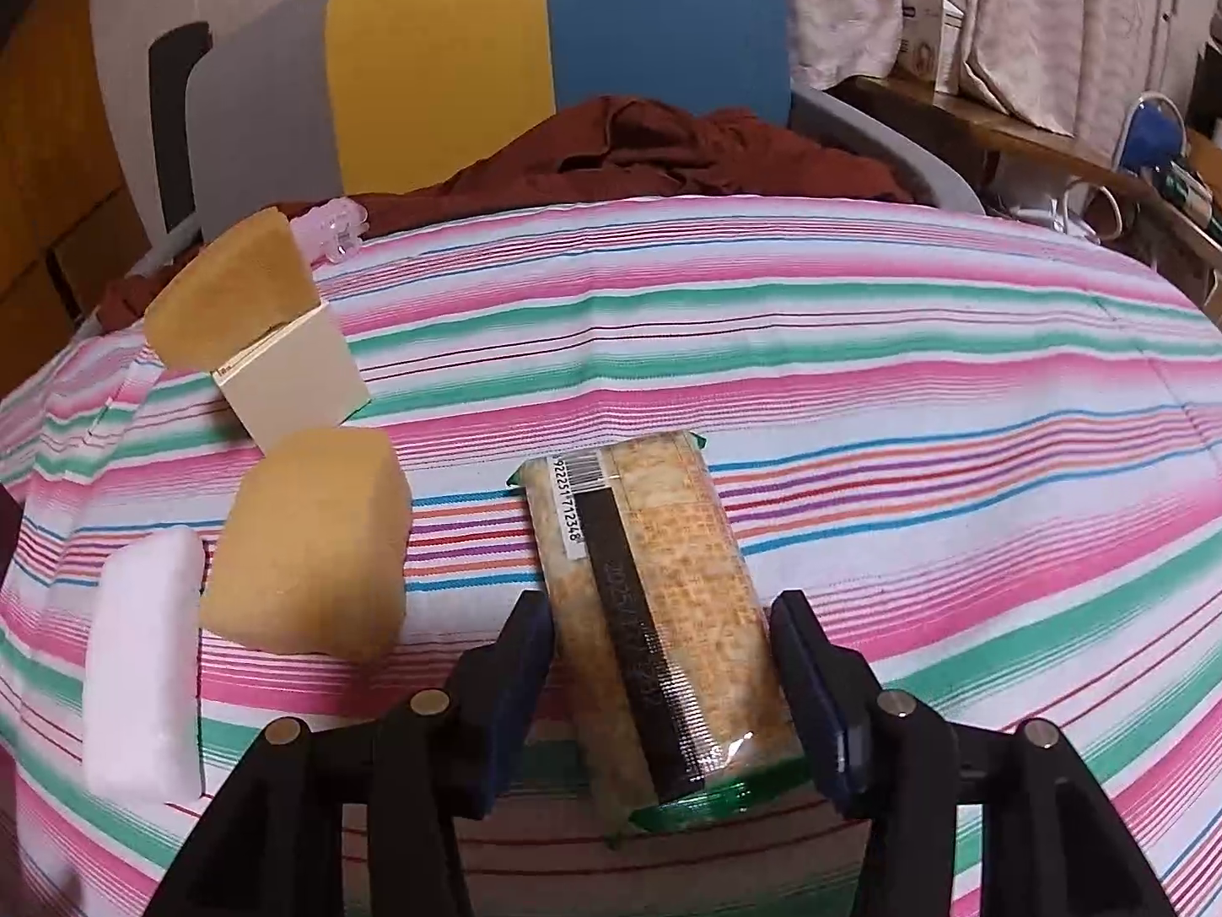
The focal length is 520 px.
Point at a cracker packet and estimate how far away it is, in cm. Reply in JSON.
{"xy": [682, 722], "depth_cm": 9.4}
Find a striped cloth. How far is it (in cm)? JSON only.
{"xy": [1025, 482], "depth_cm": 15.3}
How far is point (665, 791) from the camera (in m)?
0.086
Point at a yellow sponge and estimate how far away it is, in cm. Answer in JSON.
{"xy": [247, 284], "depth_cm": 12.0}
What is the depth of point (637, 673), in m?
0.101
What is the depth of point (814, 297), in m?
0.223
